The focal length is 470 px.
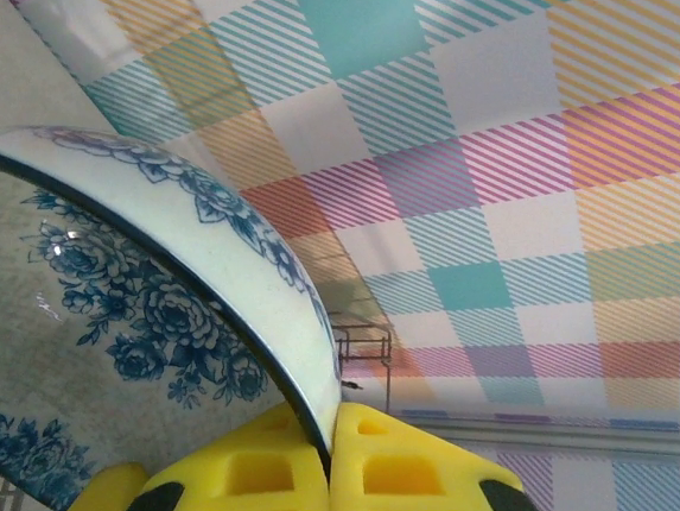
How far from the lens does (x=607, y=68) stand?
1.178ft

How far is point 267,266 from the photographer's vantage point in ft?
0.27

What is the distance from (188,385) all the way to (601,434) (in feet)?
2.67

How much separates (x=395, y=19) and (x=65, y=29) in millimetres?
319

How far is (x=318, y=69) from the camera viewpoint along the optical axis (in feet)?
1.36

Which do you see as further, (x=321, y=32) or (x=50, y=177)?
(x=321, y=32)

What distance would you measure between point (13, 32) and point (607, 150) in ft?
1.78

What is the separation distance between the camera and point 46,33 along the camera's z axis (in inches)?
17.57

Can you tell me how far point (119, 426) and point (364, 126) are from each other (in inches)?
14.56

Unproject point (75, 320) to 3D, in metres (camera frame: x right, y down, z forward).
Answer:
(-0.076, 0.019, 0.132)

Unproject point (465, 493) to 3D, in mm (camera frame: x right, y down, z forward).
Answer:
(16, 31, 60)

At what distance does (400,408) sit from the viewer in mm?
896

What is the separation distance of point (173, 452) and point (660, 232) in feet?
1.61

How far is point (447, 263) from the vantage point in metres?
0.56

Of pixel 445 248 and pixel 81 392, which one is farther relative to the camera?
pixel 445 248

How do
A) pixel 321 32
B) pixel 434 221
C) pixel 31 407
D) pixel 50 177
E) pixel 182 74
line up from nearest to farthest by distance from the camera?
pixel 50 177 → pixel 31 407 → pixel 321 32 → pixel 182 74 → pixel 434 221

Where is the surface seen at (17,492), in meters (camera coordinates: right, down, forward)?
(-0.265, 0.195, 0.371)

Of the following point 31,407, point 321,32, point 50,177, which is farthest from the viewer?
point 321,32

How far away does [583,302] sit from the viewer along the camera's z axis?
55.7 cm

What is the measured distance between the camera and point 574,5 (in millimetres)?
333

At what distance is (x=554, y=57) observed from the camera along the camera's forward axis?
1.186 feet

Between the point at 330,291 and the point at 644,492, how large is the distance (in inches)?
21.95

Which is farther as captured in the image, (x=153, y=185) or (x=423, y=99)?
(x=423, y=99)
